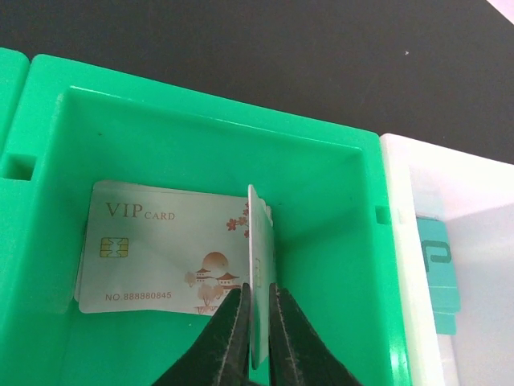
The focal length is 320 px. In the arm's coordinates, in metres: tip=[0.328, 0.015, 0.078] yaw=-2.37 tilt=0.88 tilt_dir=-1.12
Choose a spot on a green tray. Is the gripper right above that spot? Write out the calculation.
Green tray: pixel (90, 124)
Where the gripper would land: (259, 304)
Offset right in the image ~ -0.057 m
Offset up in the image ~ 0.054 m
Image right, in the arm's axes = (cos(yaw), sin(yaw)) = (cos(-2.37), sin(-2.37)) = (-0.717, -0.697)
Image up, in the arm's axes = (-sin(yaw), cos(yaw)) = (0.697, -0.717)
Move = offset right * image right + offset up * image up = -0.057 * (-0.717, -0.697) + 0.054 * (0.697, -0.717) = (0.079, 0.001) m
Goal = tip + move = (0.328, 0.015) + (0.079, 0.001) = (0.407, 0.016) m
Length of the move = sqrt(0.079**2 + 0.001**2) = 0.079 m
Lined up (within 0.02 m)? 0.079 >= 0.02, so no
